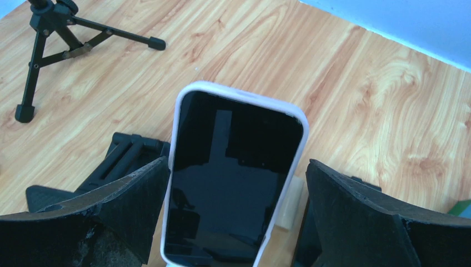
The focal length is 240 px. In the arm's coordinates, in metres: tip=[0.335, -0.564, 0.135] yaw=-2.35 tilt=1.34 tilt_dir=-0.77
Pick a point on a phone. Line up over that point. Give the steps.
Phone: pixel (241, 130)
Spot straight below the gripper: (237, 164)
Gap right in the image ≈ 0.003 m
Gap up in the image ≈ 0.010 m
Image right, in the arm's axes = (cos(yaw), sin(yaw)) = (cos(-2.35), sin(-2.35)) = (-0.703, -0.711)
Image up, in the arm's axes = (-sin(yaw), cos(yaw)) = (0.711, -0.703)
Move = gap right · image right + gap up · image up = 0.003 · (-0.703, -0.711) + 0.010 · (0.711, -0.703) = (0.005, -0.009) m
Target = tip + move = (0.335, -0.564) + (0.005, -0.009) = (0.340, -0.573) m
Length of the move = √(0.005² + (-0.009)²) = 0.010 m
Lined up before the move (within 0.02 m)? 0.010 < 0.02, so yes
